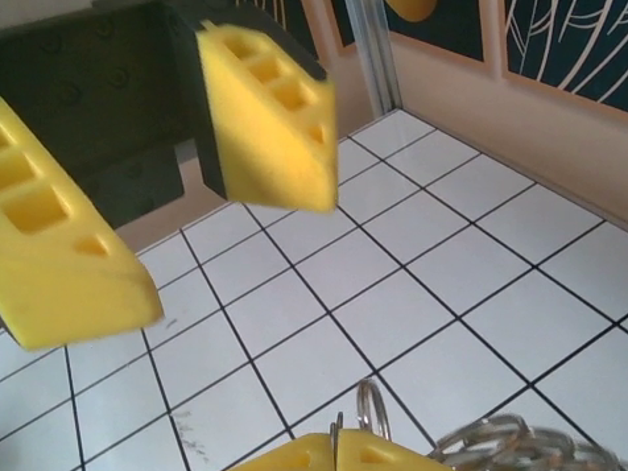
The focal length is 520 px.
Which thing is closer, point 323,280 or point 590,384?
point 590,384

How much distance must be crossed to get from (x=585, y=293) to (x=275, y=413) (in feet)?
1.059

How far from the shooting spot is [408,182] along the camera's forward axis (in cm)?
70.7

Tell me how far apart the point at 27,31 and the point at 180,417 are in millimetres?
463

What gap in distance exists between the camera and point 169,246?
768mm

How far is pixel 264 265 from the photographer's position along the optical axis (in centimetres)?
67.1

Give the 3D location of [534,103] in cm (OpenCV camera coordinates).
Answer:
(25.6, -15.2, 60.5)

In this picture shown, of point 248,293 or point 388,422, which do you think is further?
point 248,293

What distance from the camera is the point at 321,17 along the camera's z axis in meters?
0.800

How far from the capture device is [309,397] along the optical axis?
0.501 m

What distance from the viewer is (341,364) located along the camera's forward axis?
51.9 centimetres

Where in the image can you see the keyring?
(536,462)

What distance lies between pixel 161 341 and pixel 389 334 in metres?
0.279

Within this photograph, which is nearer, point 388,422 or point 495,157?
point 388,422

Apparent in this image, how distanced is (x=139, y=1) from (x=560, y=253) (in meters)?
0.500

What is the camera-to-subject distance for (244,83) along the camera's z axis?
14.4 centimetres

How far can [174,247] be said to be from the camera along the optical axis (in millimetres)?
763

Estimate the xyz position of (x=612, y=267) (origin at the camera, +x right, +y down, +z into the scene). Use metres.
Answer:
(0.296, 0.031, 0.507)
